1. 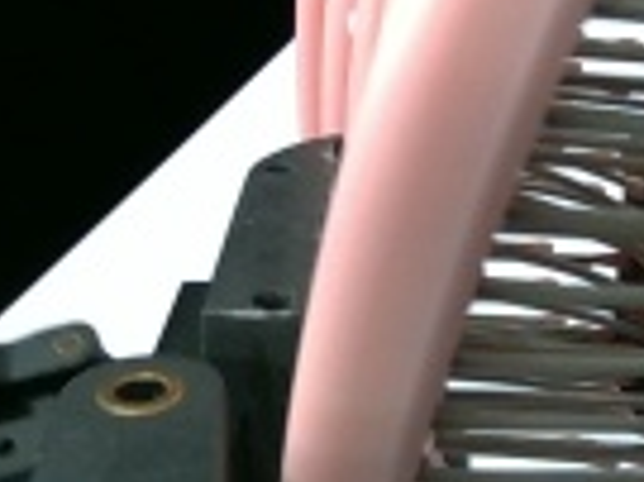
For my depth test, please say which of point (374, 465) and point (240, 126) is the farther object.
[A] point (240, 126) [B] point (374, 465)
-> [A] point (240, 126)
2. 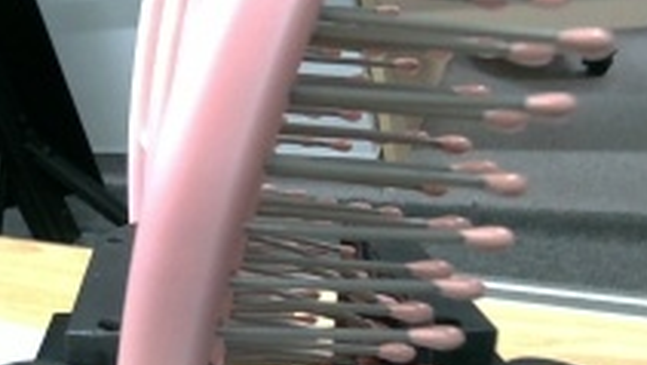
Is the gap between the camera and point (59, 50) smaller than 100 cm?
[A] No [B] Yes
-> [A] No
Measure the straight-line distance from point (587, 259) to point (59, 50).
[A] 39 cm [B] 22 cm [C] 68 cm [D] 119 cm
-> [D] 119 cm
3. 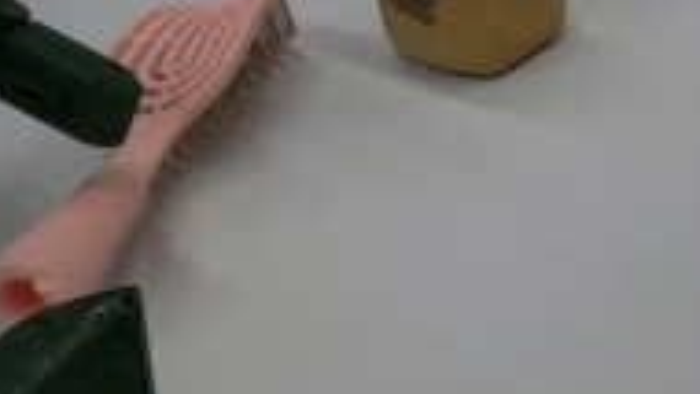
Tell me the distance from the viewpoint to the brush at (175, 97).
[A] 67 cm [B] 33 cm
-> [B] 33 cm
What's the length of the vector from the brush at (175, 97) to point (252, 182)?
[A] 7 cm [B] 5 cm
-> [B] 5 cm
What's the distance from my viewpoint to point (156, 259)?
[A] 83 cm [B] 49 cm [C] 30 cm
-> [C] 30 cm
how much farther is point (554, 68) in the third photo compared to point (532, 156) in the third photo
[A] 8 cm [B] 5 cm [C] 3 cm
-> [B] 5 cm
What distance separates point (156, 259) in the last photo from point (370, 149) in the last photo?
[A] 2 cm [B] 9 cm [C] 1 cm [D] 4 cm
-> [B] 9 cm
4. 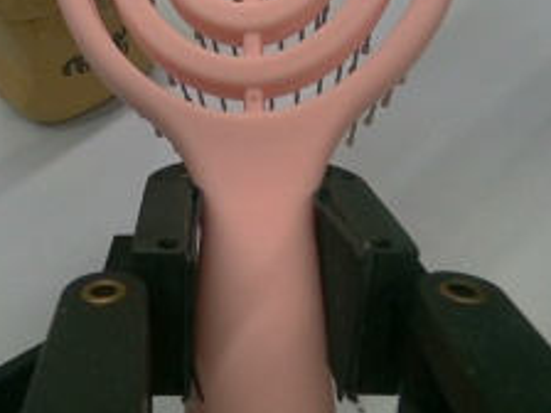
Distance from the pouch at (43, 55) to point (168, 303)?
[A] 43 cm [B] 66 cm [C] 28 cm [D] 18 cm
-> [D] 18 cm
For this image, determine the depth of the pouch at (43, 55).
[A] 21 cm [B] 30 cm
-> [A] 21 cm
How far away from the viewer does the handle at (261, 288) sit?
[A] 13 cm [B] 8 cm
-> [B] 8 cm
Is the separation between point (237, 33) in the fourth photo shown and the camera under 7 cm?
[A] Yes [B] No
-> [B] No
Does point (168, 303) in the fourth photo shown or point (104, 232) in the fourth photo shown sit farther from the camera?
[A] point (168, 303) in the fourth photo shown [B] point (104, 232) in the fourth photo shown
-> [B] point (104, 232) in the fourth photo shown
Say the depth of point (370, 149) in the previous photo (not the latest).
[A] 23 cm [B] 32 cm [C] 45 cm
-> [B] 32 cm
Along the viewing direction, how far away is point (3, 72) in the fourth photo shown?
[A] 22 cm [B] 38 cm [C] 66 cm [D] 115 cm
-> [A] 22 cm
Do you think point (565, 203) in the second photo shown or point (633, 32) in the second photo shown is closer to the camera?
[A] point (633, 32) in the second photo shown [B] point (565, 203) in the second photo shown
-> [B] point (565, 203) in the second photo shown
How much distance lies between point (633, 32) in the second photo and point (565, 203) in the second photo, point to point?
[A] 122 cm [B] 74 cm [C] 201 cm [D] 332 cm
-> [B] 74 cm
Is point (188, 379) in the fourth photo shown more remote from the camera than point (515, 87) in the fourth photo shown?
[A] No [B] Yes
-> [A] No
